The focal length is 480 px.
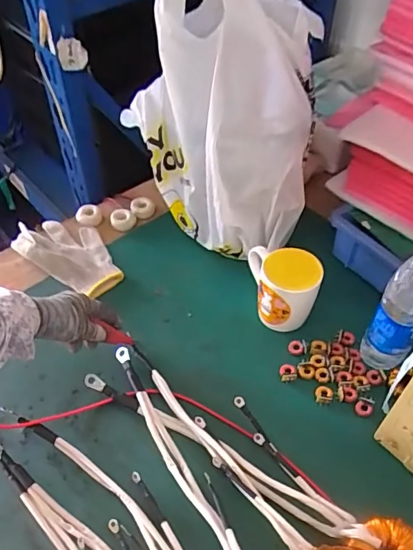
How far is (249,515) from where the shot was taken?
527 millimetres

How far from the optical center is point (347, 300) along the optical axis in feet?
2.556

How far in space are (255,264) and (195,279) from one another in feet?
0.345

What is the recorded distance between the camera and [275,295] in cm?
68.6

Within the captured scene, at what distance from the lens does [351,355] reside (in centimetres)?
69.8

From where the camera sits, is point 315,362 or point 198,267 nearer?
point 315,362

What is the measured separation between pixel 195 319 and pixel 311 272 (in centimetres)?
18.8

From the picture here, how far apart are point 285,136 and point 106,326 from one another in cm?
34.8

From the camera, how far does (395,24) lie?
0.802m

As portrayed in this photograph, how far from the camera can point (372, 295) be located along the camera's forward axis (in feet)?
2.539

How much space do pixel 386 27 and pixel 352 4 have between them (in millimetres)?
384

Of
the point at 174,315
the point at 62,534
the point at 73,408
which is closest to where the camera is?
the point at 62,534

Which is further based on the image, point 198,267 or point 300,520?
point 198,267

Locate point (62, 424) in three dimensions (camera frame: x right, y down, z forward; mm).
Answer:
(-196, 204, 610)

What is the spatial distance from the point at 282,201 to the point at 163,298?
22.6cm

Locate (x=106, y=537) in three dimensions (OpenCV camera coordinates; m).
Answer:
(-0.120, 0.306, 0.495)

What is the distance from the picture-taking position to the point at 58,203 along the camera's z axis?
4.144 feet

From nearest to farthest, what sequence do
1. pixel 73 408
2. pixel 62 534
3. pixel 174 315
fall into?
pixel 62 534
pixel 73 408
pixel 174 315

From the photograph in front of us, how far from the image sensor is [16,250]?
82.9 cm

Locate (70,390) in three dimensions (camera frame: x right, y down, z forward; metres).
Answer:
(-0.196, 0.169, 0.658)

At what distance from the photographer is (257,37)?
2.310 feet

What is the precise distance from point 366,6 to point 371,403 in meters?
0.816
